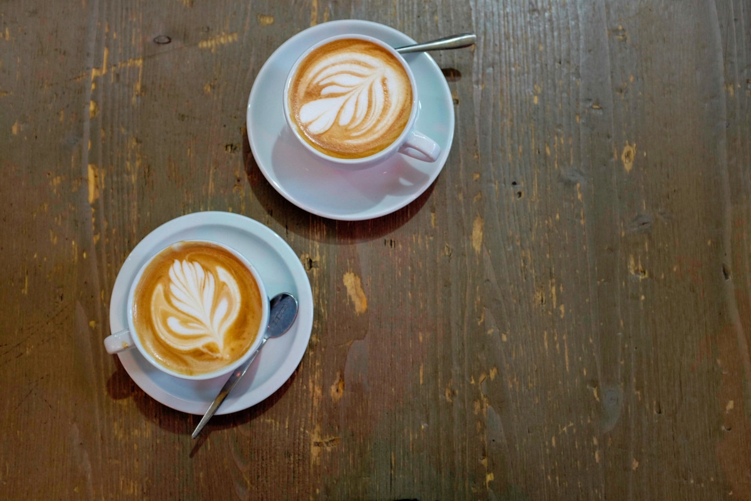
The maximum extent of the metal spoon at [273, 330] is roughly 128 millimetres.
Width-wise, the white saucer at [275, 282] comes in at 151 millimetres.
The white coffee cup at [137, 343] measures 96 millimetres across.
The camera depth at the white saucer at [275, 282] is 492 millimetres.
